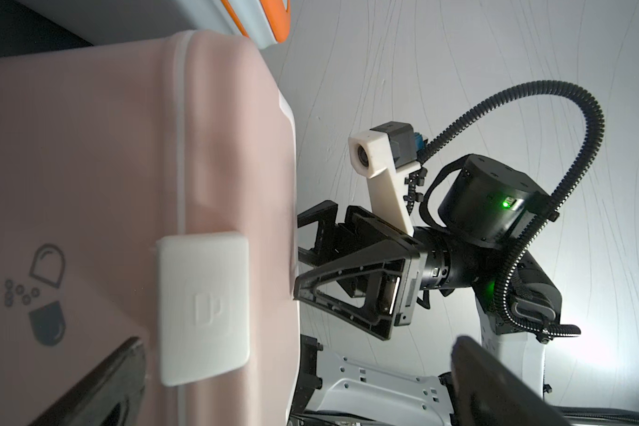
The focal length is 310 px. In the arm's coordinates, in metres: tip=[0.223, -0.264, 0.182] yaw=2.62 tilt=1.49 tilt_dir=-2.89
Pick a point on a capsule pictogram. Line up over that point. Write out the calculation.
Capsule pictogram: at (47, 295)
Going straight down, the gripper lands at: (166, 354)
Error right in the picture ≈ 0.018 m (measured in the arm's xy plane; from this camera angle, the point appears left of the landing spot)
Error up in the picture ≈ 0.016 m
Picture right, in the arm's axes = (cos(yaw), sin(yaw)) = (cos(2.62), sin(2.62)) = (-0.867, 0.498)
Picture up, in the arm's axes = (-sin(yaw), cos(yaw)) = (-0.498, -0.867)
Move = error right * picture right + error up * picture up = 0.018 * (-0.867, 0.498) + 0.016 * (-0.498, -0.867) = (-0.024, -0.005) m
Target = tip + move = (0.223, -0.264) + (-0.024, -0.005) = (0.199, -0.269) m
Distance to move = sqrt((-0.024)^2 + (-0.005)^2) = 0.025 m
Lined up to begin with (within 0.02 m)? 0.025 >= 0.02, so no
